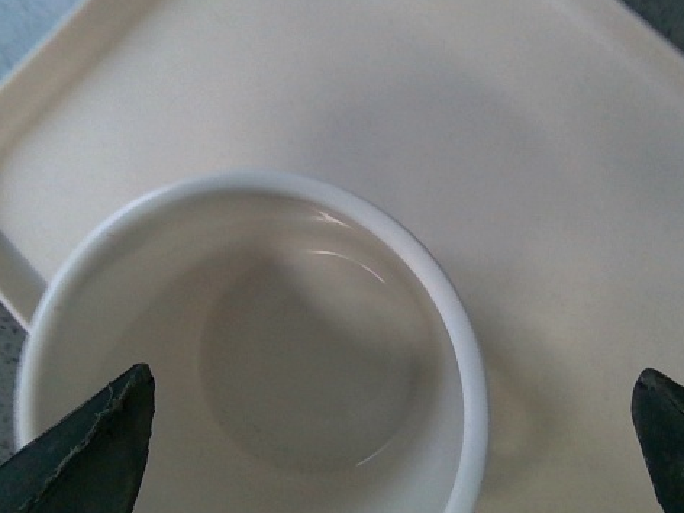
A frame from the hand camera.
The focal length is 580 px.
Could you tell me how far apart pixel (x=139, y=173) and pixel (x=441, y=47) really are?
about 11.8 cm

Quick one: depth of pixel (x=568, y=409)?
about 19.0 cm

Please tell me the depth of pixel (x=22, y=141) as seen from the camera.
about 21.4 cm

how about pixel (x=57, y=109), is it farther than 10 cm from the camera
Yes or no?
yes

